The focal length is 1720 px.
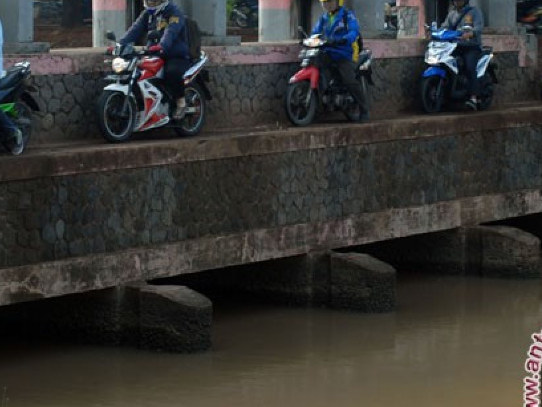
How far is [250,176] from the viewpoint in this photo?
1498 centimetres

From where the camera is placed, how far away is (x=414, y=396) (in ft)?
41.3

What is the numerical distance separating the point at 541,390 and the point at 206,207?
3628 mm

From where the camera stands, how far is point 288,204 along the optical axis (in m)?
15.4

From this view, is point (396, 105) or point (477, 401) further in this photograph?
point (396, 105)

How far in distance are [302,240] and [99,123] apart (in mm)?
2406

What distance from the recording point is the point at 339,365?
44.6 ft

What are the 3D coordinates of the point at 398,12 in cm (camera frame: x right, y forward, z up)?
(178, 2393, 267)

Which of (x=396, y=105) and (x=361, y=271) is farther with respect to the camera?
(x=396, y=105)

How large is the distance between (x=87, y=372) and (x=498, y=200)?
6.72 metres

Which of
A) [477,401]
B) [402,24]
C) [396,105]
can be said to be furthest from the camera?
[402,24]

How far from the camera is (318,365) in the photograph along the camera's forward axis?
534 inches

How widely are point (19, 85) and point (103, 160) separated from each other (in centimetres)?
87

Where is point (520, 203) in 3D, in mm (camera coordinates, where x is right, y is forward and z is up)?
(2709, 18644, 0)

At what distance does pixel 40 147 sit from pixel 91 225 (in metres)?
0.91

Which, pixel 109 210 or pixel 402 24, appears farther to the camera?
pixel 402 24

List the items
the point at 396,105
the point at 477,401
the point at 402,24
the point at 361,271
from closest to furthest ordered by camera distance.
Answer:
1. the point at 477,401
2. the point at 361,271
3. the point at 396,105
4. the point at 402,24

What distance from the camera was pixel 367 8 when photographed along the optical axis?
60.8ft

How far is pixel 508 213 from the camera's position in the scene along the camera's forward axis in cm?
1849

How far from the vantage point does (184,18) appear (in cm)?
1483

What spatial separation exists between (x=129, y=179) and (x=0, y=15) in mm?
1928

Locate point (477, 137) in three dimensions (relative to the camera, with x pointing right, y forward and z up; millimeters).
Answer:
(2156, 17937, 686)

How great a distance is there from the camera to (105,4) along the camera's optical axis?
1969 centimetres
